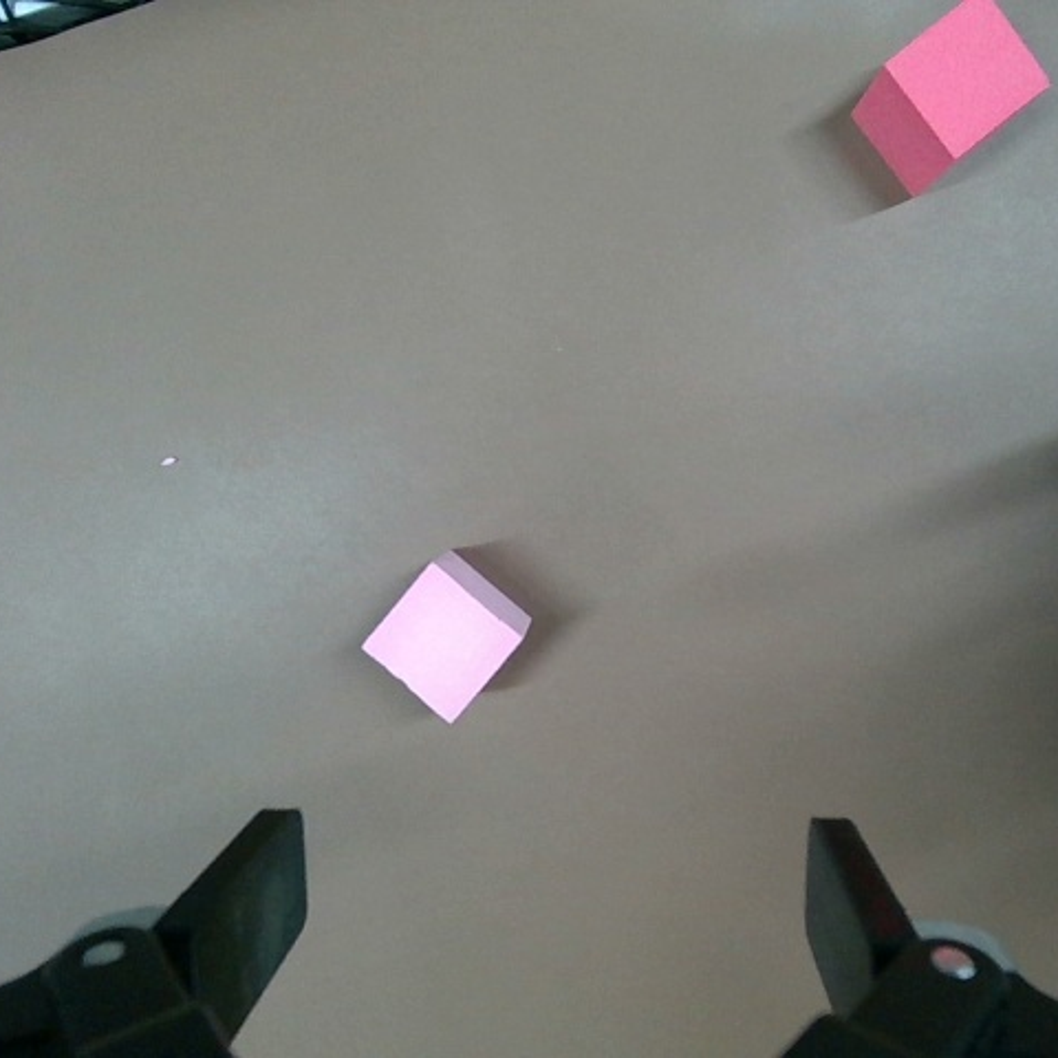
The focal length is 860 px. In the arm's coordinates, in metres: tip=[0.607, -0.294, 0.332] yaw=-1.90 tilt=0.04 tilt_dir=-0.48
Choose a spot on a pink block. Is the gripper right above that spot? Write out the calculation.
Pink block: pixel (455, 629)
Spot straight below the gripper: (591, 615)
Error right in the picture ≈ -0.070 m
Error up in the picture ≈ 0.003 m
Picture right, in the arm's axes = (cos(yaw), sin(yaw)) = (cos(-1.90), sin(-1.90)) = (-0.323, -0.946)
Picture up, in the arm's axes = (-sin(yaw), cos(yaw)) = (0.946, -0.323)
Move = error right · picture right + error up · picture up = -0.070 · (-0.323, -0.946) + 0.003 · (0.946, -0.323) = (0.025, 0.065) m
Goal = tip + move = (0.607, -0.294) + (0.025, 0.065) = (0.632, -0.229) m
Length of the move = √(0.025² + 0.065²) = 0.070 m
Lined up (within 0.02 m)? 0.070 ≥ 0.02, so no
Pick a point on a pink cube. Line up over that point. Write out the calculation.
Pink cube: pixel (959, 82)
Spot straight below the gripper: (591, 615)
Error right in the picture ≈ 0.190 m
Error up in the picture ≈ 0.272 m
Picture right, in the arm's axes = (cos(yaw), sin(yaw)) = (cos(-1.90), sin(-1.90)) = (-0.323, -0.946)
Picture up, in the arm's axes = (-sin(yaw), cos(yaw)) = (0.946, -0.323)
Move = error right · picture right + error up · picture up = 0.190 · (-0.323, -0.946) + 0.272 · (0.946, -0.323) = (0.196, -0.268) m
Goal = tip + move = (0.607, -0.294) + (0.196, -0.268) = (0.803, -0.562) m
Length of the move = √(0.196² + (-0.268)²) = 0.332 m
Already lined up (within 0.02 m)? 0.332 ≥ 0.02, so no
